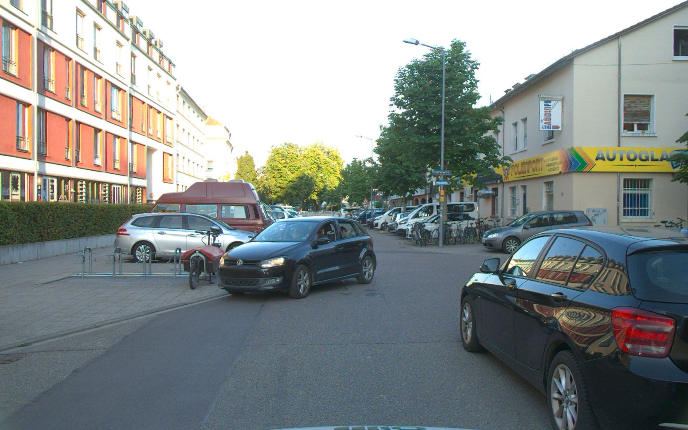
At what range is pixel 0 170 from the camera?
2779 centimetres

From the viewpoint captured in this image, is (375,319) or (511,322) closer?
(511,322)

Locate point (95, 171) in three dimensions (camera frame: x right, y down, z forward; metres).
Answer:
(-17.18, -2.57, 39.17)

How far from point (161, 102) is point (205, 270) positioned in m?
46.6

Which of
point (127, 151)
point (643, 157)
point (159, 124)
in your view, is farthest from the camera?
point (159, 124)

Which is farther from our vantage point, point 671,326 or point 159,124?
point 159,124

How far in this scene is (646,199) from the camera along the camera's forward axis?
25621 millimetres

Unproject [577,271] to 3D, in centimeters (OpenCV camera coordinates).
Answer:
(167, 42, 424)

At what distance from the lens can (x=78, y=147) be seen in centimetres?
3685

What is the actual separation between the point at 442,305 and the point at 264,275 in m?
3.09

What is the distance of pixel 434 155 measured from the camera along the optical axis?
28631 mm

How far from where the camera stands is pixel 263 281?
10.2 meters

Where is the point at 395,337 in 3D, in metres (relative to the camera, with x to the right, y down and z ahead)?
(0.57, 1.49, 7.17)

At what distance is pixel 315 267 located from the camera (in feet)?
35.4

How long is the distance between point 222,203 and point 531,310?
16268 mm

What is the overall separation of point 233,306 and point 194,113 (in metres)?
66.9

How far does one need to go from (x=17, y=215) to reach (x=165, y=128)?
41036 mm

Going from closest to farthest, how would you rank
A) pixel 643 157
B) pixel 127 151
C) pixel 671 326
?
1. pixel 671 326
2. pixel 643 157
3. pixel 127 151

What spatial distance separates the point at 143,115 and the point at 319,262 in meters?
43.6

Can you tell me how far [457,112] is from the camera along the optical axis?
28694mm

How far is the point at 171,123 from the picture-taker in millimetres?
58884

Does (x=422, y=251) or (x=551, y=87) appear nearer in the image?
(x=422, y=251)

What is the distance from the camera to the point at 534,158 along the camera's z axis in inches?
1165
